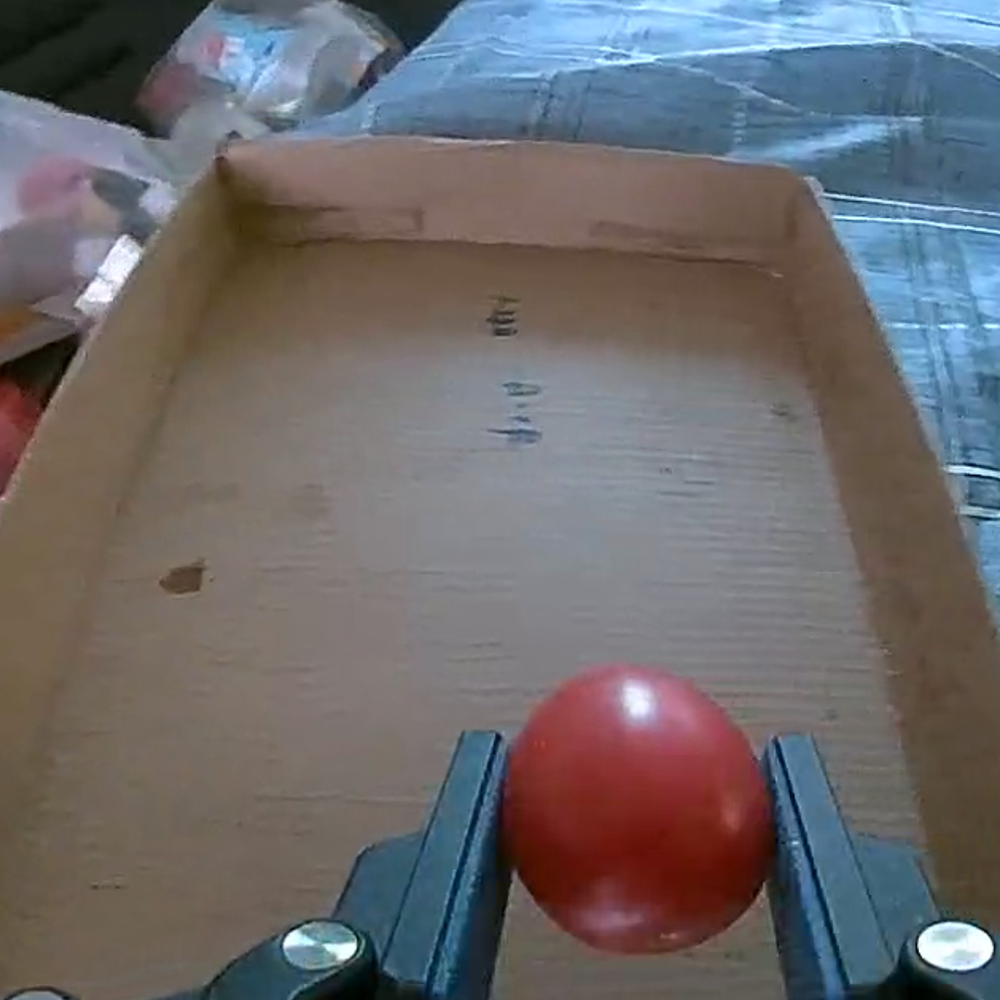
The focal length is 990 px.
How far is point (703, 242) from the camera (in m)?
0.333
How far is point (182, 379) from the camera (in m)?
0.265
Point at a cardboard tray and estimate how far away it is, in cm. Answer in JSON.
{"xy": [413, 432], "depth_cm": 26.0}
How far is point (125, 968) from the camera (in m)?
0.154
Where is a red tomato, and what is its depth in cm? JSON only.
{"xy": [634, 812], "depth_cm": 9.8}
